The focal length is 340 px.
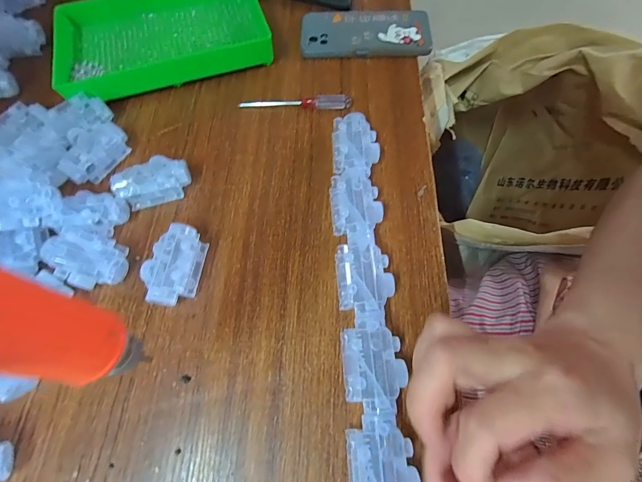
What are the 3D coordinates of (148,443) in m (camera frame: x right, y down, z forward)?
(-0.128, 0.151, 0.256)

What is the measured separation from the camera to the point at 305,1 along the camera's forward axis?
458 millimetres

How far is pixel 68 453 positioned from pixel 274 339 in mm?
171

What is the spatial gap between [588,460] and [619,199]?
0.218m

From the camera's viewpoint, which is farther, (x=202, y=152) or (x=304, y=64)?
(x=304, y=64)

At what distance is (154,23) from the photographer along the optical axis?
17.20 inches

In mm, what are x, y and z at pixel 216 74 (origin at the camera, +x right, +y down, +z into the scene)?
(-125, -201, 402)

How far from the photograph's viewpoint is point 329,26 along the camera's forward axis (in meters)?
0.425

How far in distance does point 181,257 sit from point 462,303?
318 millimetres

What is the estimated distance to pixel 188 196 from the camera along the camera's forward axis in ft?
1.136

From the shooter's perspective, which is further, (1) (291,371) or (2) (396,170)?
(2) (396,170)

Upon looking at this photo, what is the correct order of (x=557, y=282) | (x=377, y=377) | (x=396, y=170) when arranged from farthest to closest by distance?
(x=557, y=282) → (x=396, y=170) → (x=377, y=377)

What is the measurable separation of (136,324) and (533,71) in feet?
2.089

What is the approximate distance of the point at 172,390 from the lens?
272 mm

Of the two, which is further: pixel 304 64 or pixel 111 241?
pixel 304 64

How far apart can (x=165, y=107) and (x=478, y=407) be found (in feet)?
1.388

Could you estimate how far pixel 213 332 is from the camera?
29.2cm

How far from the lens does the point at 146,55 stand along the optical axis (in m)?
0.412

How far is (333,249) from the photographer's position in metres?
0.321

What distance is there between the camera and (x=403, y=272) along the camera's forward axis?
1.012 ft

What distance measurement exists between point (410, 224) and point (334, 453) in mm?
203

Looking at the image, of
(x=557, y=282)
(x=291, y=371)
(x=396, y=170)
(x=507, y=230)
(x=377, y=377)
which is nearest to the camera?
(x=377, y=377)

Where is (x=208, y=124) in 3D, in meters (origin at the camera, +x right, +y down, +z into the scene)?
(-0.128, -0.133, 0.384)
